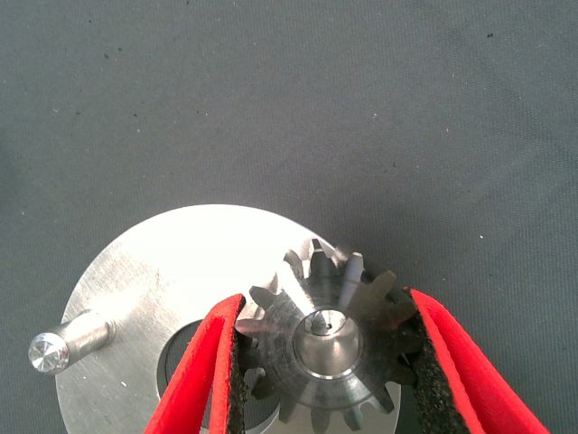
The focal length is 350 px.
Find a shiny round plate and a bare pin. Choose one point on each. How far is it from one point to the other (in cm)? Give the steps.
Shiny round plate: at (171, 262), depth ≈ 13.0 cm
Bare pin: at (67, 342), depth ≈ 11.3 cm
Difference in the image plane ≈ 3.7 cm
Depth difference = 13.0 - 11.3 = 1.7 cm
Distance = √(difference in the image plane² + depth difference²) = √(3.7² + 1.7²) = 4.1 cm
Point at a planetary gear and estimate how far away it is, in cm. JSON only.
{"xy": [327, 340], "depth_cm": 7.8}
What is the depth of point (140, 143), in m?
0.136
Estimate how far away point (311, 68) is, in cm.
12.8
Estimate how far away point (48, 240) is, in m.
0.142
